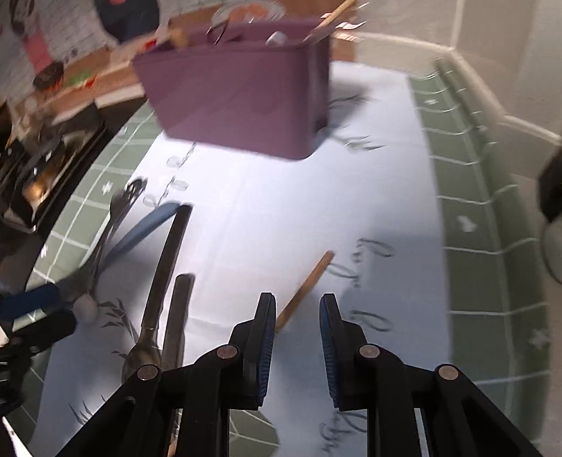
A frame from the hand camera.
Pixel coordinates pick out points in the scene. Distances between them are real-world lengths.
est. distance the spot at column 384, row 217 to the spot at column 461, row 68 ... 251 mm.
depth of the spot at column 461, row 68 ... 228 mm.
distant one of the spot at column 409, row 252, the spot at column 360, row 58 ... The spot at column 360, row 58.
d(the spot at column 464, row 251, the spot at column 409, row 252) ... 45 mm.
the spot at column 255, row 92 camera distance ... 179 mm.
